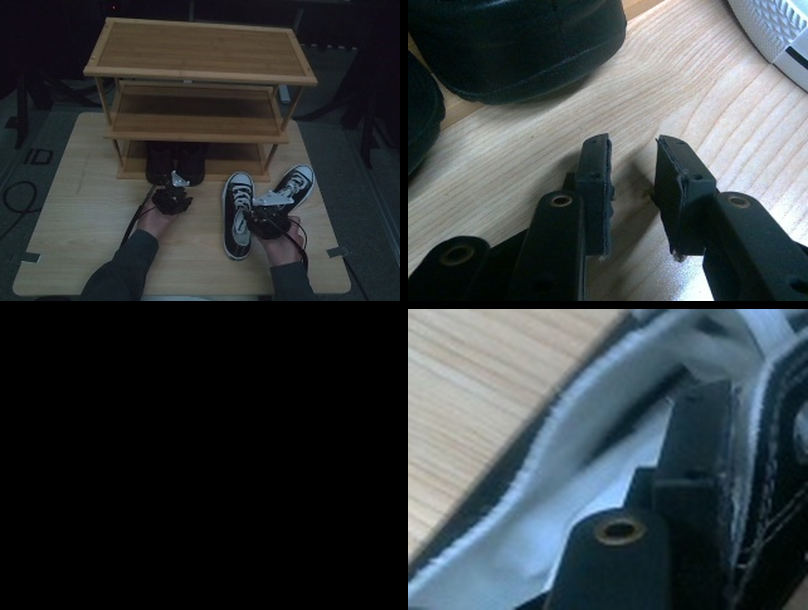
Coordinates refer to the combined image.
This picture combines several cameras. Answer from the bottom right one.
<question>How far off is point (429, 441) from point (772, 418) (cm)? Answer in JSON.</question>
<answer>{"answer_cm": 11.8}</answer>
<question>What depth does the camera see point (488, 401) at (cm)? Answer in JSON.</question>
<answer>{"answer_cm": 18.6}</answer>
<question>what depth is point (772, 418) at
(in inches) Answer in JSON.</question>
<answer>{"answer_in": 3.6}</answer>
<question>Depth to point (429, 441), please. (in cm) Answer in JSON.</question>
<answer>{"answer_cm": 18.4}</answer>
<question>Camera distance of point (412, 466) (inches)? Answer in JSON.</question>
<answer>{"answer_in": 7.2}</answer>
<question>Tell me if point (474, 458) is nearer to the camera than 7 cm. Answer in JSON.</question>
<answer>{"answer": false}</answer>
